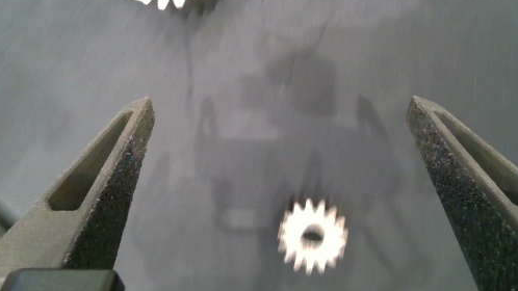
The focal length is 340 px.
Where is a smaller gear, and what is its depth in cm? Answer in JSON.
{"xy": [312, 231], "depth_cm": 21.5}
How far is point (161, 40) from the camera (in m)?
0.229
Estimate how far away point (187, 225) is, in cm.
24.7
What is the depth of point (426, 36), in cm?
20.3
